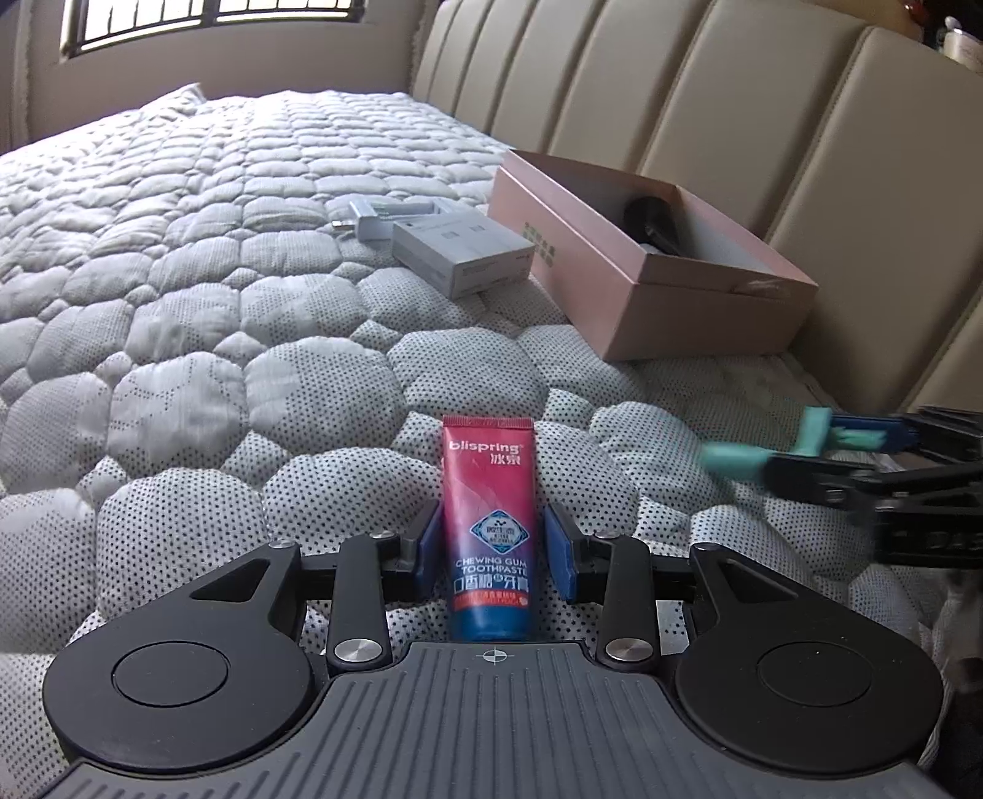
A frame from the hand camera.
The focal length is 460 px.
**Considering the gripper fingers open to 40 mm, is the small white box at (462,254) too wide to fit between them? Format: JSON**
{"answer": true}

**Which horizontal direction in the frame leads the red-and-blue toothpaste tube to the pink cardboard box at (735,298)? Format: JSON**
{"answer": "right"}

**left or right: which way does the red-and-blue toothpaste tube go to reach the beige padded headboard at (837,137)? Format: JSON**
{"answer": "right"}

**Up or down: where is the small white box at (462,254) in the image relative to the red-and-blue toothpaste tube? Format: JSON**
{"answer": "up"}

